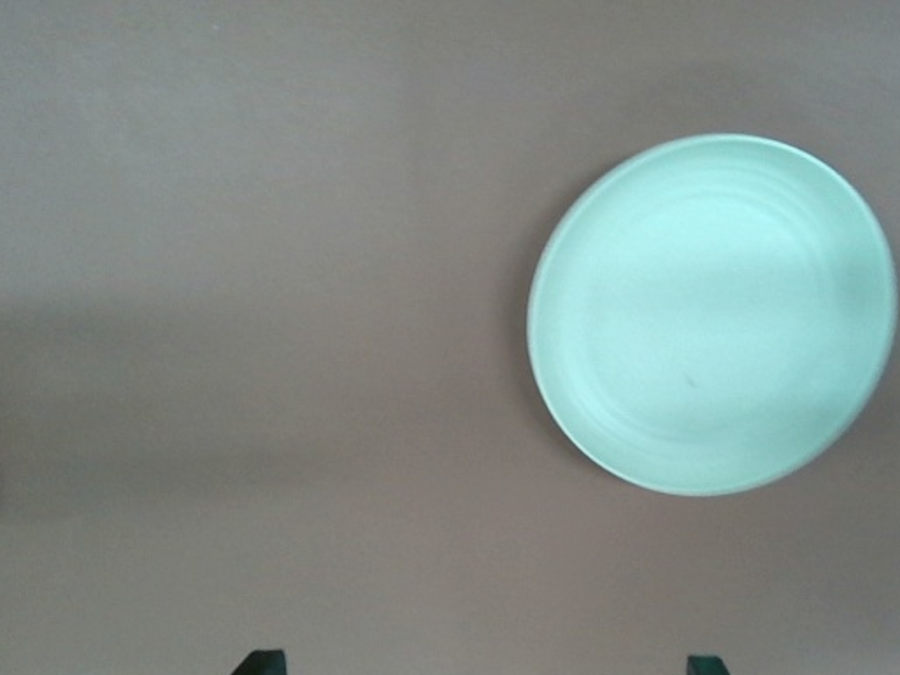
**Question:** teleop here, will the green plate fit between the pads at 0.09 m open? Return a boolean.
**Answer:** false

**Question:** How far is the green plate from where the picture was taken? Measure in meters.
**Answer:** 0.44 m

